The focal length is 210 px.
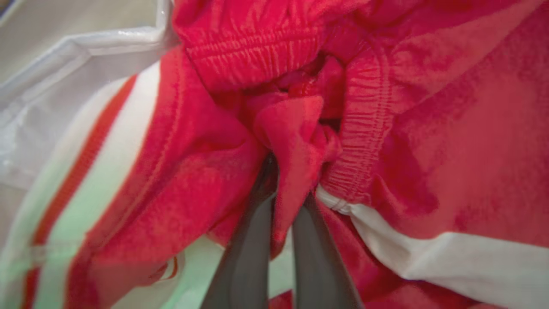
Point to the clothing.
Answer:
[450, 129]

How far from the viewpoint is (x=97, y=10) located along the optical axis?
184 mm

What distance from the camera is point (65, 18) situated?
7.21 inches

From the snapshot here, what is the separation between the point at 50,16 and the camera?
7.16 inches

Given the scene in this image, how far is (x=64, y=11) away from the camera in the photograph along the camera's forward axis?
0.601 ft
